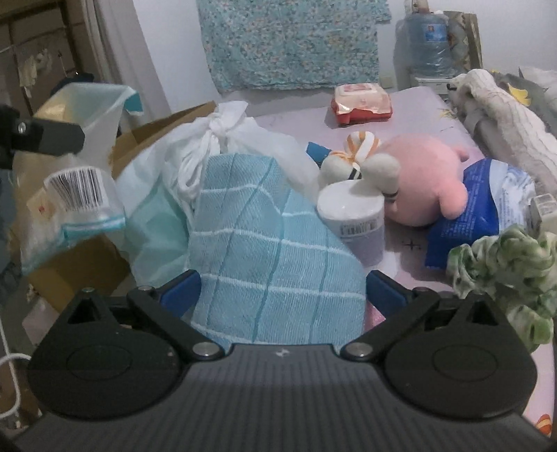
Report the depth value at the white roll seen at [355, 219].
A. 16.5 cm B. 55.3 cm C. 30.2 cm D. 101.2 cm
A. 16.5 cm
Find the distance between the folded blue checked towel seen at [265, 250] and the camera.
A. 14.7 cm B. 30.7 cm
A. 14.7 cm
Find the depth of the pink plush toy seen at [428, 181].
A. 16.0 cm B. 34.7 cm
A. 16.0 cm
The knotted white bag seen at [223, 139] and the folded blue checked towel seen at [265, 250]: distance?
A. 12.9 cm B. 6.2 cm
A. 12.9 cm
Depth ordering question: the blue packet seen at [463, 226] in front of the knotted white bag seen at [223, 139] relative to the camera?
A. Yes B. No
A. Yes
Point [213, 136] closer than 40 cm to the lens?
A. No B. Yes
B. Yes
